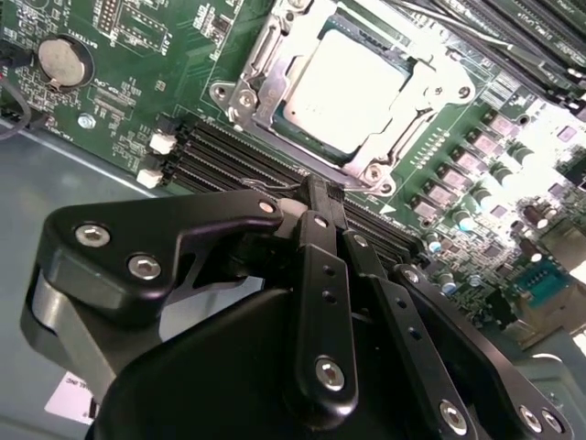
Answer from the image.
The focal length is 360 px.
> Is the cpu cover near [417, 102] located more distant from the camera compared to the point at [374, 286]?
Yes.
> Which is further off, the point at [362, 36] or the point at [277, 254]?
point at [362, 36]
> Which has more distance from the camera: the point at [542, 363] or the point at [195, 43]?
point at [542, 363]
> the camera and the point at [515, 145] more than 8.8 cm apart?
Yes.
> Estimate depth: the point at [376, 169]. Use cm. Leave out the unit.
17.5
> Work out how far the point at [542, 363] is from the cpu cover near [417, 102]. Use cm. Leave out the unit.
14.6
